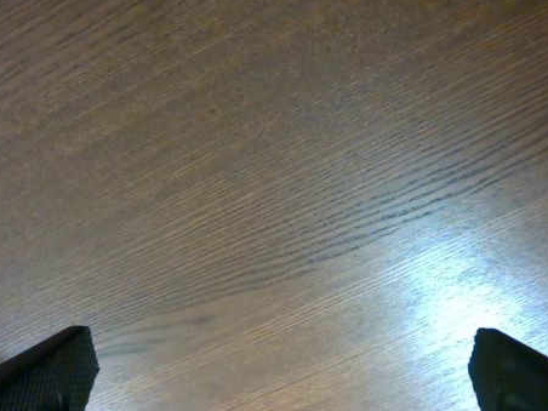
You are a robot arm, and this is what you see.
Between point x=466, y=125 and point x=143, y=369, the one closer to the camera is point x=466, y=125.
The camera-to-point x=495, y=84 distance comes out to 220 mm.
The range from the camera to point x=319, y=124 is 226 mm.
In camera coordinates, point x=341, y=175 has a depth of 236 mm.
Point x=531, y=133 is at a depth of 230 mm.
